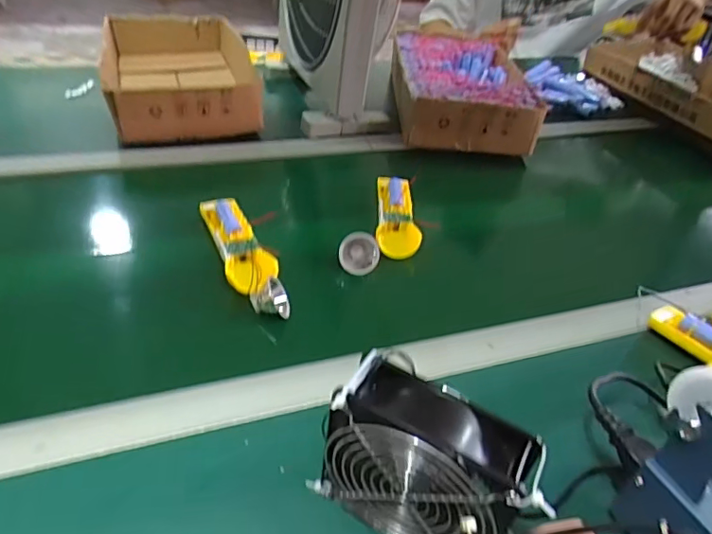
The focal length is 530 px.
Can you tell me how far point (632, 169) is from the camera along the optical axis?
47.49 inches

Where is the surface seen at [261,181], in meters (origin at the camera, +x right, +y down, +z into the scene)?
(-0.203, -0.184, 1.139)

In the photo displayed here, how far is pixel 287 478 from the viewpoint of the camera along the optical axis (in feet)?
1.29

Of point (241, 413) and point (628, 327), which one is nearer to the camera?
point (241, 413)

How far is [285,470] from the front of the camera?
0.40m

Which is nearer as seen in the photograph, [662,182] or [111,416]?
[111,416]

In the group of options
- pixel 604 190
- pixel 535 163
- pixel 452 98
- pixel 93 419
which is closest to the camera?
pixel 93 419

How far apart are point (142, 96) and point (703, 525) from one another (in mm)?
751

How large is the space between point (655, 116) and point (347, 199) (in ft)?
2.06

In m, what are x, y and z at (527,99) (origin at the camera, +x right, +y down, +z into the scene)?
(0.269, -0.261, 0.827)

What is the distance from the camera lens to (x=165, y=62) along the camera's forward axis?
99.0 cm

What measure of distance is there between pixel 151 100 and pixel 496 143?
0.51 metres

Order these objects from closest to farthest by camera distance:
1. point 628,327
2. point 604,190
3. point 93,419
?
point 93,419 < point 628,327 < point 604,190

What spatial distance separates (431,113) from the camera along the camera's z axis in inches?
31.17

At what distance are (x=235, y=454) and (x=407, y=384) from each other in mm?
155

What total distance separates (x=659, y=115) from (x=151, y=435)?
1041 mm

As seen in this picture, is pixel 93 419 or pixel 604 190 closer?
pixel 93 419

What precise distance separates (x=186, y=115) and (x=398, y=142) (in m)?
0.32

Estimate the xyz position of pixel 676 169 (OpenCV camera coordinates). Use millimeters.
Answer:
(662, -202, 1093)

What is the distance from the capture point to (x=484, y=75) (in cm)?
99.9

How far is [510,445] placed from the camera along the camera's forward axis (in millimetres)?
315

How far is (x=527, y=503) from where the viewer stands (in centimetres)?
27.8

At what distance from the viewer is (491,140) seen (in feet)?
2.70
